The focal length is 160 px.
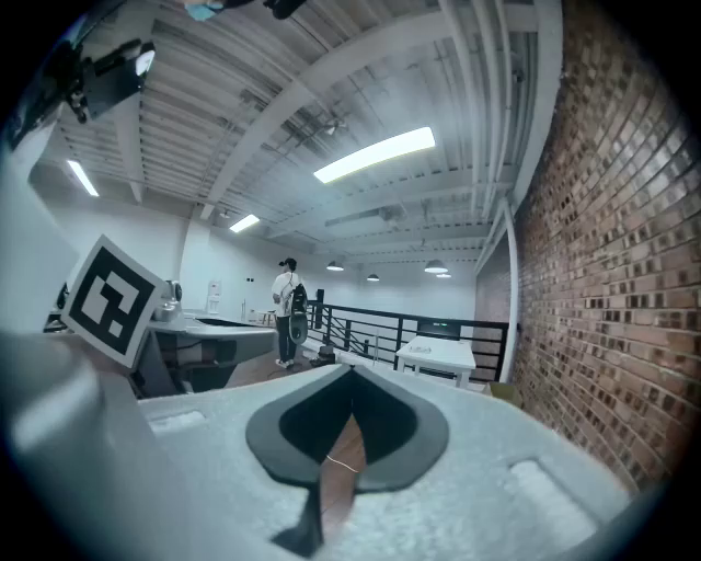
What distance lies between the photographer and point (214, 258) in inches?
136.62

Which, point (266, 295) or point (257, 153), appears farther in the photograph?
point (266, 295)

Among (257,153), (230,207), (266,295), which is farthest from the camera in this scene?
(266,295)

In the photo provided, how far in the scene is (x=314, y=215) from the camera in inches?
132.42

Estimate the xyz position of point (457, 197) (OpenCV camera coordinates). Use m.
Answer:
(1.809, -1.448, 2.373)

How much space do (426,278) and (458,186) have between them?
5739 millimetres

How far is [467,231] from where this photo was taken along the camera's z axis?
3.273m

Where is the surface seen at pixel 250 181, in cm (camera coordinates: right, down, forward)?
(-181.6, -181.7, 243.7)

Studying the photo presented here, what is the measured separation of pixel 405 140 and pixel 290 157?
5.642 ft

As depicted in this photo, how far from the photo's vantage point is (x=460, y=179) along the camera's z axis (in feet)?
5.761

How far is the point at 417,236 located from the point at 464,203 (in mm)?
1602

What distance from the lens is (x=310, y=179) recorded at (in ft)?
8.036

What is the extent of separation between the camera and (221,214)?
2621 mm

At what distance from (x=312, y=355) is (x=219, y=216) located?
160.48 inches

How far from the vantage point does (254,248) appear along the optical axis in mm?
4353

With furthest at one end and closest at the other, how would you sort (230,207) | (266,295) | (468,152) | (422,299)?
(422,299)
(266,295)
(230,207)
(468,152)

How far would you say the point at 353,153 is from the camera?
4.034 feet

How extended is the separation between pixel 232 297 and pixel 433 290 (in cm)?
740.5

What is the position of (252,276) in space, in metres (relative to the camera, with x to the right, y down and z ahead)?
(-2.842, -0.164, 4.353)

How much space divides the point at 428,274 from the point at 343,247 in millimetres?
4190

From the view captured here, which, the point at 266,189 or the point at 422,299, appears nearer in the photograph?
the point at 266,189

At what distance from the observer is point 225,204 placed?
312.6 centimetres

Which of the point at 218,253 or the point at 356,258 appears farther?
the point at 356,258
